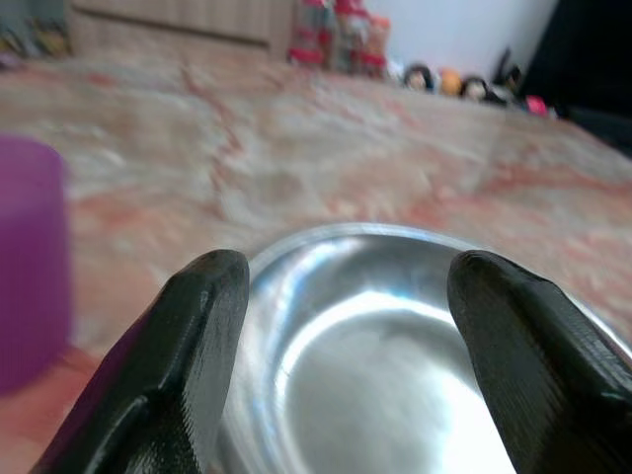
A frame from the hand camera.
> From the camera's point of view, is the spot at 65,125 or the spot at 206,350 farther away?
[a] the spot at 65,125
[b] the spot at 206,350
[a] the spot at 65,125
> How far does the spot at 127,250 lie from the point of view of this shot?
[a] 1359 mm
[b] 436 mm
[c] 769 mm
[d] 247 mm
[d] 247 mm
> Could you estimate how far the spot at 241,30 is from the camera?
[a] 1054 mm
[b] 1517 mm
[a] 1054 mm
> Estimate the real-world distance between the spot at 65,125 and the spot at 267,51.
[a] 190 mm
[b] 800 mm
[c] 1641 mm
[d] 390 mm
[b] 800 mm
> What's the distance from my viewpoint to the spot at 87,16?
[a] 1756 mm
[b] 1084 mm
[b] 1084 mm
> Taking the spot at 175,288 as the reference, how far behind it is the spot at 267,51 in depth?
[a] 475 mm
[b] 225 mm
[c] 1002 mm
[c] 1002 mm
